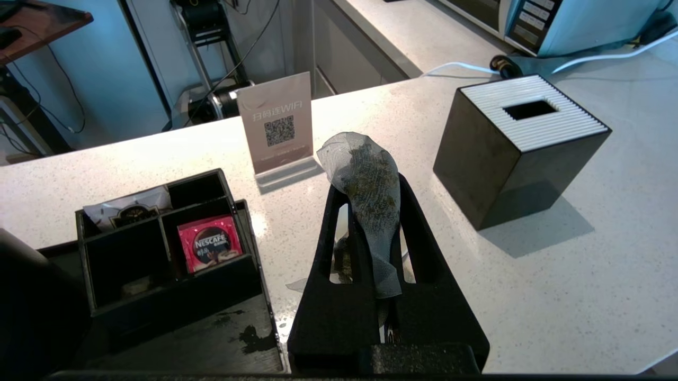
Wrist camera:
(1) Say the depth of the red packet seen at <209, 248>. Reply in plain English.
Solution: The camera is 41.4 cm from the red packet seen at <209, 248>.
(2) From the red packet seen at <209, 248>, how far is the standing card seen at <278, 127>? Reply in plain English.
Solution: Around 19.6 cm, point to point.
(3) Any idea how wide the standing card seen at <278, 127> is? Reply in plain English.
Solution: 9.7 cm or so.
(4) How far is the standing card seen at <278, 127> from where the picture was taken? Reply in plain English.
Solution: Maybe 50.1 cm.
